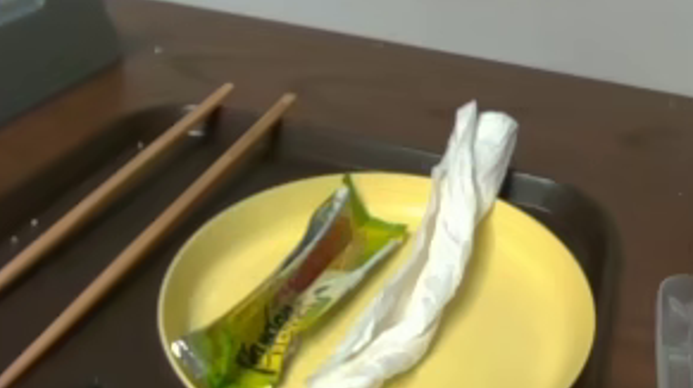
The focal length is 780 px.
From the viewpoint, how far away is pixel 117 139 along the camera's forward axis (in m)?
0.480

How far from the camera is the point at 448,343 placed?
0.336 metres

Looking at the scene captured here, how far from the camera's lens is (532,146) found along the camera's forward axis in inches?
19.48

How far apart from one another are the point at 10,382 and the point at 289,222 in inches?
5.38

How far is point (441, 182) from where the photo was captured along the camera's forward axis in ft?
1.294

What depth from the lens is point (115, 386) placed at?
0.324 meters

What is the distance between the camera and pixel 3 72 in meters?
0.498

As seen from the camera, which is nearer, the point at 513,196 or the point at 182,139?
the point at 513,196

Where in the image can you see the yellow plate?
(522, 317)

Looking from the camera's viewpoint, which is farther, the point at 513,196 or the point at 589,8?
the point at 589,8

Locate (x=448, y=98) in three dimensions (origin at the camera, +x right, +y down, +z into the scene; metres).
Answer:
(0.074, -0.068, 0.550)

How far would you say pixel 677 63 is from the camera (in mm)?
555

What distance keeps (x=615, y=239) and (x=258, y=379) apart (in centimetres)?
20.0

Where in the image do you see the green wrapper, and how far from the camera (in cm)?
[286,305], 33.3 cm

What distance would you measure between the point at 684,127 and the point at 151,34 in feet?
1.349

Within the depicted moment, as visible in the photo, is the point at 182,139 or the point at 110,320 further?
the point at 182,139

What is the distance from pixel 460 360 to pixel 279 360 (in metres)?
0.075

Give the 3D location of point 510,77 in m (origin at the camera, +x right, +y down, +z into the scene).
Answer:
(0.127, -0.090, 0.584)

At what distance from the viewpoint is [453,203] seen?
0.381 m
